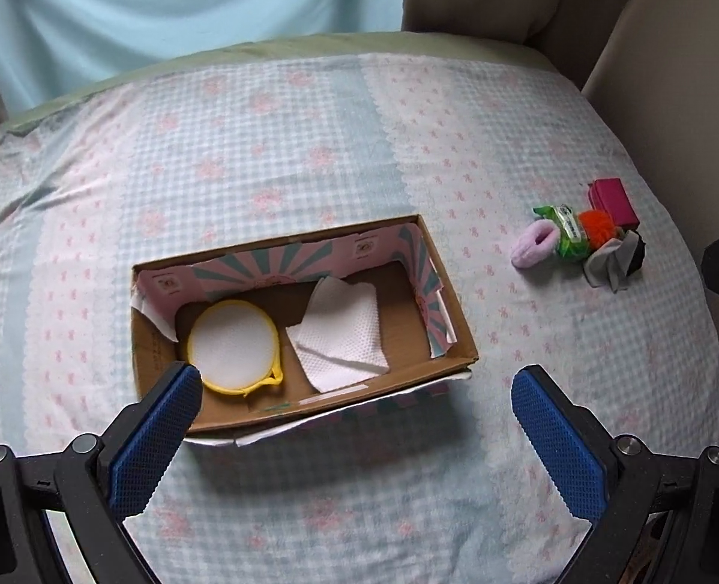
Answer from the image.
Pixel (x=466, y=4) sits 25 in from the camera.
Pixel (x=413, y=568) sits 13 in from the camera.
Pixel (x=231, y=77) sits 23 in from the camera.
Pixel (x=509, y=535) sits 13 in from the camera.
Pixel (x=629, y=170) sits 23 in from the camera.
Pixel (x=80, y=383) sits 14 in from the camera.
